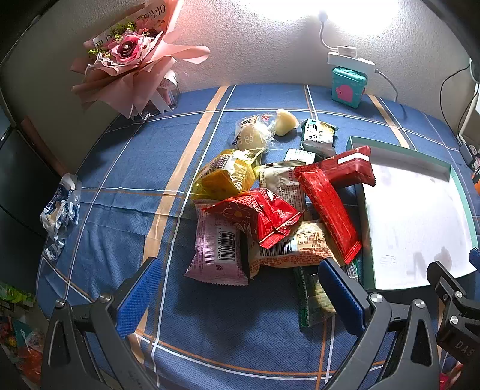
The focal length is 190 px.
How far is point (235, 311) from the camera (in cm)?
17.7
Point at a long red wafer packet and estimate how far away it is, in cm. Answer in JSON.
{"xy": [315, 184], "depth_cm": 19.0}
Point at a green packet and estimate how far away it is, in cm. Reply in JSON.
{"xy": [317, 309], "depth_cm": 15.7}
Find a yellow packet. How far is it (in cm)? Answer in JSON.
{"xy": [229, 175], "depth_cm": 18.6}
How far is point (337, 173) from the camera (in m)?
0.208
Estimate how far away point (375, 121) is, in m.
0.298
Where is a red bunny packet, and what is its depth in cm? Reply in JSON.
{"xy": [257, 211], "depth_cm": 15.7}
